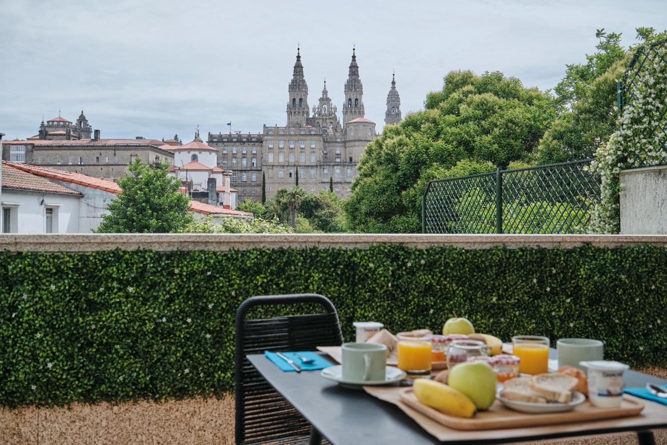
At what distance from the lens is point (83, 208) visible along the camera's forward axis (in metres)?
32.2

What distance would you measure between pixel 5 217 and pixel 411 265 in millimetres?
25082

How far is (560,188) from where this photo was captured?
6367mm

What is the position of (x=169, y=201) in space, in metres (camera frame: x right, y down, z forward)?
(-10.47, -1.32, 37.72)

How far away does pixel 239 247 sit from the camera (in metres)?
4.04

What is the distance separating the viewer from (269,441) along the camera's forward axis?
9.12 feet

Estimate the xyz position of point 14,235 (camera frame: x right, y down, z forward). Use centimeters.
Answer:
(-202, 8, 376)

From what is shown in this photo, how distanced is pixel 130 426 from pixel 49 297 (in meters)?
0.98

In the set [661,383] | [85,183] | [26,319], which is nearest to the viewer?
[661,383]

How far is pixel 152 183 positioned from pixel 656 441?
119ft

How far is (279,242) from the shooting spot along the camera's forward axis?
4086 mm

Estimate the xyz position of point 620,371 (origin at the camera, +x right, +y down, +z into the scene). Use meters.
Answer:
(0.77, 0.40, 1.58)

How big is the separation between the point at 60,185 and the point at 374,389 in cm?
3224

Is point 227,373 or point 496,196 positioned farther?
point 496,196

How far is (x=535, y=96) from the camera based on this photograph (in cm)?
2752

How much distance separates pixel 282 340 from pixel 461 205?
561 cm

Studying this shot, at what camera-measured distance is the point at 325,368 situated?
2076 mm

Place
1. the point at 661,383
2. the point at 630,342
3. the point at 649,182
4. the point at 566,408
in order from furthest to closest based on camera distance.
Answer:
the point at 649,182
the point at 630,342
the point at 661,383
the point at 566,408

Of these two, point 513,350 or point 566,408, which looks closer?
point 566,408

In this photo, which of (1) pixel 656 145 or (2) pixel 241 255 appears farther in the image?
(1) pixel 656 145

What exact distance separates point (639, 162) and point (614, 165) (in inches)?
9.4

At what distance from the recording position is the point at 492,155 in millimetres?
24188

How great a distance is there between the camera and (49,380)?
12.3 feet
